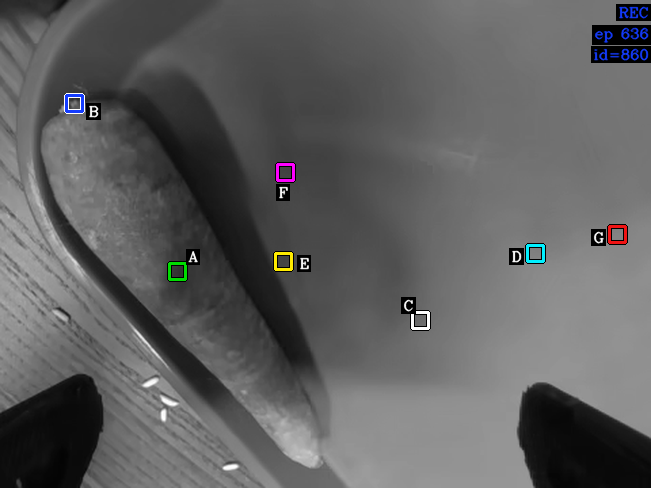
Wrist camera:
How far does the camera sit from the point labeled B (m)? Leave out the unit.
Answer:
0.09
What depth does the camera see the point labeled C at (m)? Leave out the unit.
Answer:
0.14
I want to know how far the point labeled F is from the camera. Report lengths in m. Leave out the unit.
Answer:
0.12
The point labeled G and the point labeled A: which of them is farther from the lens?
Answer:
point labeled G
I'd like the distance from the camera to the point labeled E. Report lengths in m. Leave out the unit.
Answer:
0.13
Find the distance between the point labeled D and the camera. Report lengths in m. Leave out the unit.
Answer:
0.14
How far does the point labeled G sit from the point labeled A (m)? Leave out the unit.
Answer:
0.13
